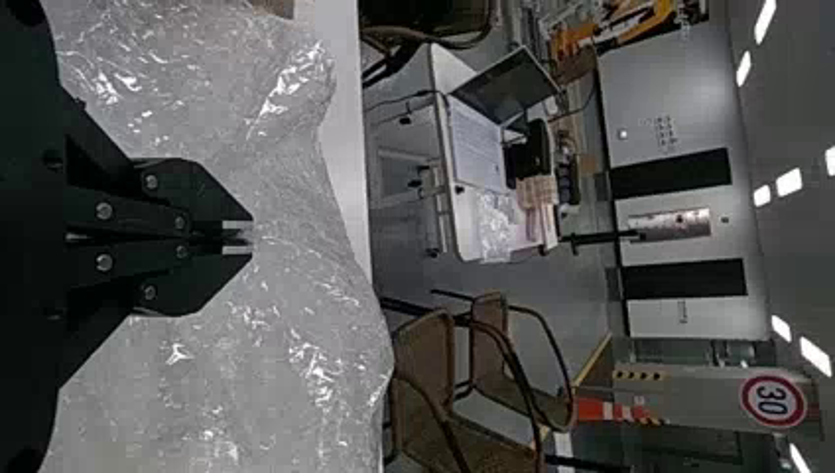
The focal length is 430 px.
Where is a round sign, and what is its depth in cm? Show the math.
Location: (772, 399)
Endpoints: (773, 377), (773, 426)
Apparent span = 426 - 377 = 49 px
Actual span ≈ 40.9 cm
Distance = focal length × actual span / apparent span = 430 × 40.9 / 49 = 358.9 cm
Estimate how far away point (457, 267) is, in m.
2.709
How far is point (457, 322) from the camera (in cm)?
163.5
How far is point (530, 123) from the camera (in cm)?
150.7
